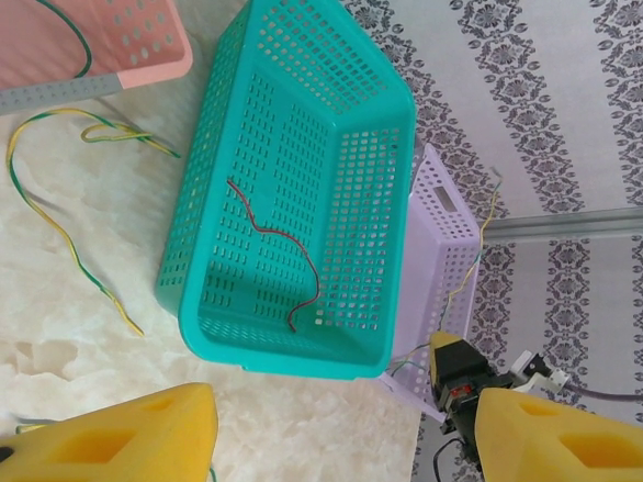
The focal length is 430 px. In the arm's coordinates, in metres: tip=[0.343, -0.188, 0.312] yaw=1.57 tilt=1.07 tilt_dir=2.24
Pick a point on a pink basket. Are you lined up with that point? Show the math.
Pink basket: at (122, 32)
Spot straight below the gripper: left of the image
Offset right in the image ~ 0.074 m
Offset up in the image ~ 0.230 m
Image right, in the arm's axes = (cos(yaw), sin(yaw)) = (cos(1.57), sin(1.57)) = (0.001, 1.000)
Image up, in the arm's axes = (-sin(yaw), cos(yaw)) = (-1.000, 0.001)
Move = offset right * image right + offset up * image up = 0.074 * (0.001, 1.000) + 0.230 * (-1.000, 0.001) = (-0.230, 0.074) m
Target = tip + move = (0.343, -0.188) + (-0.230, 0.074) = (0.113, -0.114) m
Length of the move = sqrt((-0.230)**2 + 0.074**2) = 0.242 m
Lined up (within 0.02 m)? 0.242 >= 0.02, so no
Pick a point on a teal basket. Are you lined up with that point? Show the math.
Teal basket: at (368, 203)
Spot straight below the gripper: left of the image
Offset right in the image ~ 0.359 m
Offset up in the image ~ 0.141 m
Image right, in the arm's axes = (cos(yaw), sin(yaw)) = (cos(1.57), sin(1.57)) = (0.001, 1.000)
Image up, in the arm's axes = (-sin(yaw), cos(yaw)) = (-1.000, 0.001)
Move = offset right * image right + offset up * image up = 0.359 * (0.001, 1.000) + 0.141 * (-1.000, 0.001) = (-0.141, 0.359) m
Target = tip + move = (0.343, -0.188) + (-0.141, 0.359) = (0.202, 0.171) m
Length of the move = sqrt((-0.141)**2 + 0.359**2) = 0.386 m
Lined up (within 0.02 m)? 0.386 >= 0.02, so no
